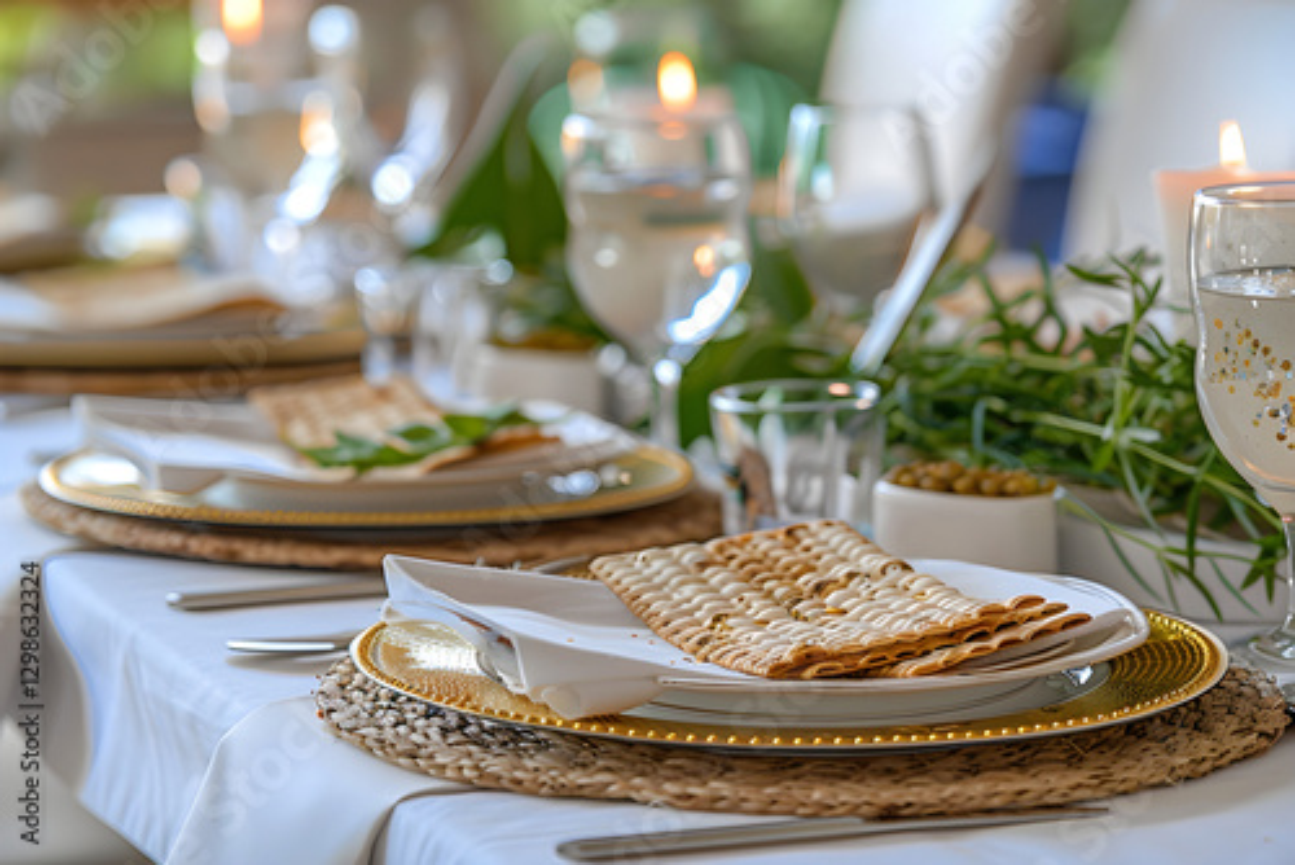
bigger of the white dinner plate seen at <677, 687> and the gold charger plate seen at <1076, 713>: The gold charger plate.
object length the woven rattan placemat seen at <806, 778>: 34.1 cm.
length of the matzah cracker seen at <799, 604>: 18.2 cm.
